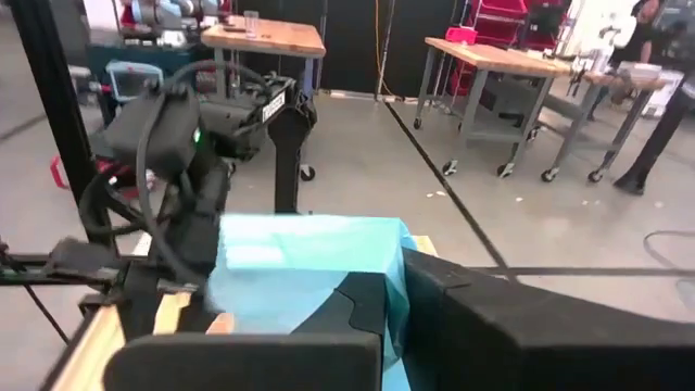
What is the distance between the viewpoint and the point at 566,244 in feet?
8.01

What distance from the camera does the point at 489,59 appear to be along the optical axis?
2.85 m

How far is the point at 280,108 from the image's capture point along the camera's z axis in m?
0.53

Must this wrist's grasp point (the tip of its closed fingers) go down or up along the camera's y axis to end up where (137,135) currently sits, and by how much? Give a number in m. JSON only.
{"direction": "up", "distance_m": 0.067}

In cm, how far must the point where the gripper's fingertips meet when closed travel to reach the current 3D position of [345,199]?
248.8

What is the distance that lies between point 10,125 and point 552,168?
4658 mm

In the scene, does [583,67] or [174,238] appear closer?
[174,238]

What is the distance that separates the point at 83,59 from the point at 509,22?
4036 mm

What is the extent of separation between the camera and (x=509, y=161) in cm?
324.3

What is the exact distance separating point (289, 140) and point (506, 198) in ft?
8.84

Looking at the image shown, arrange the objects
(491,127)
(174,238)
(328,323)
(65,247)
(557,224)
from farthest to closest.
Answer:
(491,127)
(557,224)
(174,238)
(65,247)
(328,323)

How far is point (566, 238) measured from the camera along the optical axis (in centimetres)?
252.0

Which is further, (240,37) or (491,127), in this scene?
(491,127)

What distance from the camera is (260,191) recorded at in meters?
2.48

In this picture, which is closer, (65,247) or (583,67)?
(65,247)

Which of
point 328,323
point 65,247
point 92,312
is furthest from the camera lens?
point 92,312

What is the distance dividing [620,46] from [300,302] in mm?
3561

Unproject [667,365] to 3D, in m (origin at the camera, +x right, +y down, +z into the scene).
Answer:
(0.030, 0.016, 0.033)

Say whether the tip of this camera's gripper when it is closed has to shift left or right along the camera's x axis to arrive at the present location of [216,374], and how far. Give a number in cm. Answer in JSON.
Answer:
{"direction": "left", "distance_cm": 2.4}

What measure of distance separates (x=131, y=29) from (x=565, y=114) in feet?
11.28

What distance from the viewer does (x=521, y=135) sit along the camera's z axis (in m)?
3.16

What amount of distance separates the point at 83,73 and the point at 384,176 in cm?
224.7

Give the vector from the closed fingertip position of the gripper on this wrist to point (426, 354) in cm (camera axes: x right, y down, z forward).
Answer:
(0.1, 0.6, -5.5)

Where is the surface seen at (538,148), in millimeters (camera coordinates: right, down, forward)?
(2124, -554, 3937)

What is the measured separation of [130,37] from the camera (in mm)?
2184

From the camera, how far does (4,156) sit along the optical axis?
2.44 m

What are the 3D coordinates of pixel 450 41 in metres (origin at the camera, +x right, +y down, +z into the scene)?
(0.997, -1.540, 3.463)
